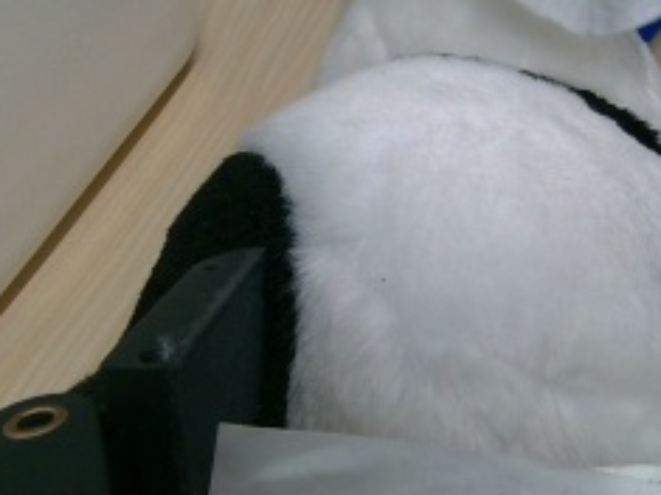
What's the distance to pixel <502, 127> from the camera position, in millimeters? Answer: ~104mm
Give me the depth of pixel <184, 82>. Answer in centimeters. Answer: ~36.0cm
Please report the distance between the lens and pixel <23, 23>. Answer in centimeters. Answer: ~25.8cm
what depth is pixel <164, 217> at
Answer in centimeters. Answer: ~30.1cm
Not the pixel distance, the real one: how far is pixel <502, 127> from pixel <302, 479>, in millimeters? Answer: ~66mm
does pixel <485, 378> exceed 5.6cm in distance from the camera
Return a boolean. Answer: true
